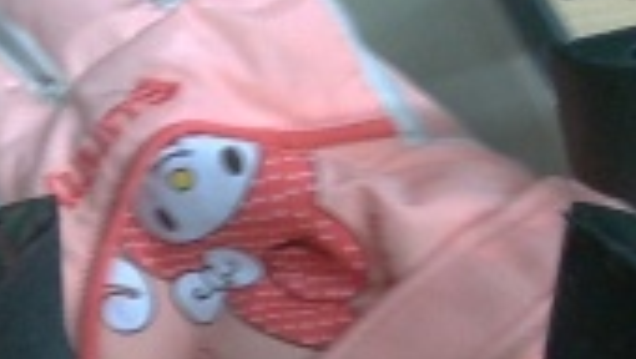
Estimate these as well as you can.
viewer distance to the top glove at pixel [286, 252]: 13 cm
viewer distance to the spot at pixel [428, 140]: 15 cm
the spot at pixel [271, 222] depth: 13 cm
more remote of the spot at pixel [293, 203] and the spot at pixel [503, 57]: the spot at pixel [503, 57]
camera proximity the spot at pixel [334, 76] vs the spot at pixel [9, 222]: the spot at pixel [9, 222]
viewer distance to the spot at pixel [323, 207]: 13 cm
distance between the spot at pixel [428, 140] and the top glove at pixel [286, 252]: 4 cm
